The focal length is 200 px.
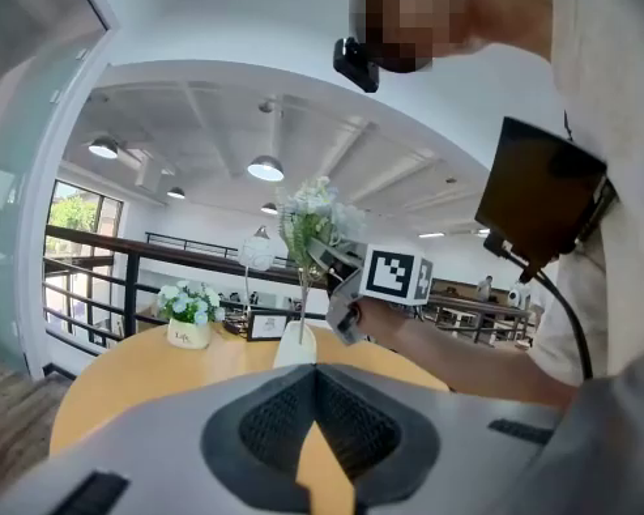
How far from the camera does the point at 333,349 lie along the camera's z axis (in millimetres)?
770

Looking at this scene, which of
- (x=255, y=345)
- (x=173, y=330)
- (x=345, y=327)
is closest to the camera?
(x=345, y=327)

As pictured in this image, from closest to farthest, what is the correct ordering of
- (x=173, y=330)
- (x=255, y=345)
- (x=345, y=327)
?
(x=345, y=327)
(x=173, y=330)
(x=255, y=345)

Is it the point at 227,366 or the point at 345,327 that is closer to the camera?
the point at 345,327

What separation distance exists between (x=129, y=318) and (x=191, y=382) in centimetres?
81.2

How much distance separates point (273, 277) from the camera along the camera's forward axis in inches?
38.82

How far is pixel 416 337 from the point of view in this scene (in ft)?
0.72

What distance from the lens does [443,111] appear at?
1067mm

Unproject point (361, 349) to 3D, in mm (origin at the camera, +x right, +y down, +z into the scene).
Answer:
(182, 417, 832)

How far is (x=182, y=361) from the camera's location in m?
0.40

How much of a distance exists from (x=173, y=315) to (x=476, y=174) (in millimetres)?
2006

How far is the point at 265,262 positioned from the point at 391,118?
1.18 meters

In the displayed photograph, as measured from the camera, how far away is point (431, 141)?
3.802ft

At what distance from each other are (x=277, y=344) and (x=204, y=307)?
307 millimetres

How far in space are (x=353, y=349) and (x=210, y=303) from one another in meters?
0.62

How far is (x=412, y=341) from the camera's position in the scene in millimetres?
220

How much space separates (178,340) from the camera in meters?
0.45

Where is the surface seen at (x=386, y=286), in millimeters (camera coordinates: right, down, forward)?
(70, 32, 210)

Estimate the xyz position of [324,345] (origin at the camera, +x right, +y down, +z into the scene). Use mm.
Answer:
(14, 373, 783)

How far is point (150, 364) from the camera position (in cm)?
34.1

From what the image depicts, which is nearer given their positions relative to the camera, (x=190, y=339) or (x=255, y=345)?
(x=190, y=339)

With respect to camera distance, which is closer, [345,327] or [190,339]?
[345,327]

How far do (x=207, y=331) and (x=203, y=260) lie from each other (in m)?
0.50
